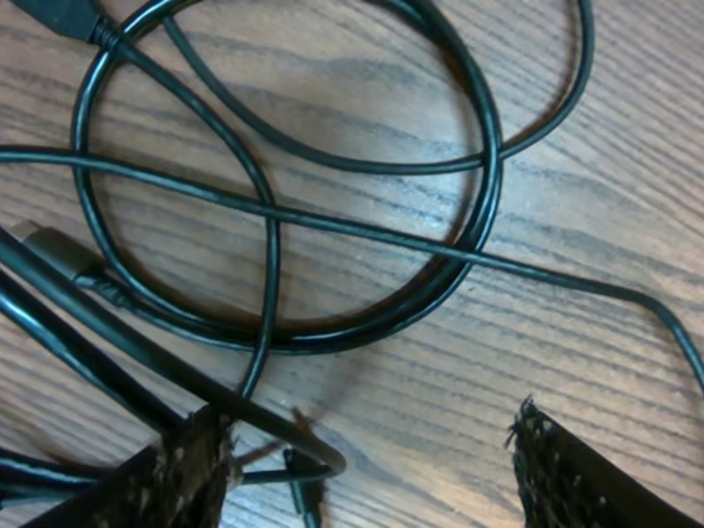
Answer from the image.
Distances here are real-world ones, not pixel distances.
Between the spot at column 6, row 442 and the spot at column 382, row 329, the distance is 13.6 cm.
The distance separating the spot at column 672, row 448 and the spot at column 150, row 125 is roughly 22.7 cm.
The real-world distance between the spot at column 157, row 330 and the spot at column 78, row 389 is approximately 3.5 cm.
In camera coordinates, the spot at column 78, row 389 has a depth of 17.0 cm.
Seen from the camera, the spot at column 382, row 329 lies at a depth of 16.7 cm.
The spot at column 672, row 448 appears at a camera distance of 17.9 cm.
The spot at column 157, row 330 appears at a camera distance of 16.8 cm.
